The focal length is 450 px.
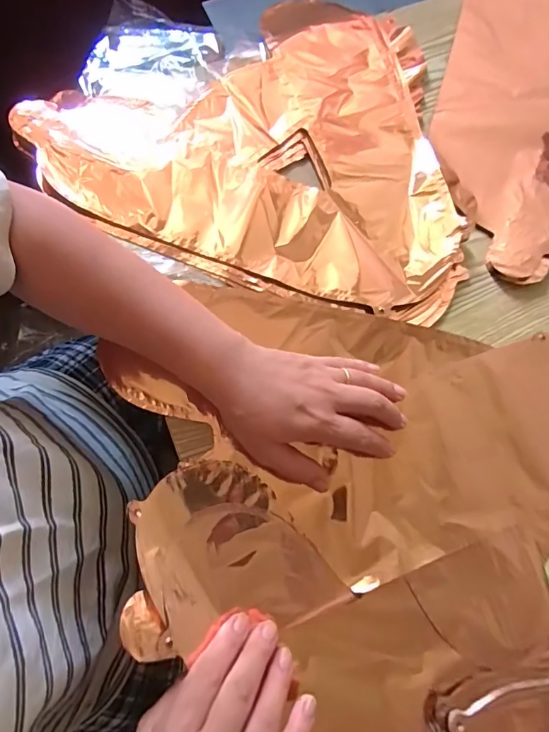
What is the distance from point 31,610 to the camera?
272mm

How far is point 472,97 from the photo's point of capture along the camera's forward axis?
49.6 cm

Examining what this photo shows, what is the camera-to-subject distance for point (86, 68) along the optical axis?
0.426m

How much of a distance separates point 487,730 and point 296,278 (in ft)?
1.113

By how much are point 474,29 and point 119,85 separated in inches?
16.10

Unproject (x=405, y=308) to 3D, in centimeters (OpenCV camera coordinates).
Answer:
(10.8, -5.5, 41.5)

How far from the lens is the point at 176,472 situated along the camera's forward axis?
356mm

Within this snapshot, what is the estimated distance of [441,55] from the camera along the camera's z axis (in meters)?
0.501

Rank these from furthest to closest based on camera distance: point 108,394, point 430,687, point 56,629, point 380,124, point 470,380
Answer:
point 108,394 → point 380,124 → point 470,380 → point 430,687 → point 56,629

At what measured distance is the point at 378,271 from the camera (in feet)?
1.386

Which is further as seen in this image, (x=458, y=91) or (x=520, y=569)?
(x=458, y=91)

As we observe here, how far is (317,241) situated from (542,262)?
0.676 feet

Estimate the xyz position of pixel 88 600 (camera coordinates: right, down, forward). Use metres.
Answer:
(-0.145, 0.174, 0.353)

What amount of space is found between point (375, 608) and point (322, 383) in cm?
16.2

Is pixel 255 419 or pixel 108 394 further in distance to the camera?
pixel 108 394

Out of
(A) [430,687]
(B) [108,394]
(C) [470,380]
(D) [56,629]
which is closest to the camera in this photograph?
(D) [56,629]

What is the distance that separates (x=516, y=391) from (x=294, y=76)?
371mm

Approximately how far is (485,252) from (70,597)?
0.454 metres

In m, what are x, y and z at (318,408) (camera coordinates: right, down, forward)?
(0.026, 0.026, 0.339)

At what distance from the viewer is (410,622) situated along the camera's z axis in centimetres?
37.0

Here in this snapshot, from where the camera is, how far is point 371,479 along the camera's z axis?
15.19 inches

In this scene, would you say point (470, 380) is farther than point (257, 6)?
No

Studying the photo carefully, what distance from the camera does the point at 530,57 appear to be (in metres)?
0.520
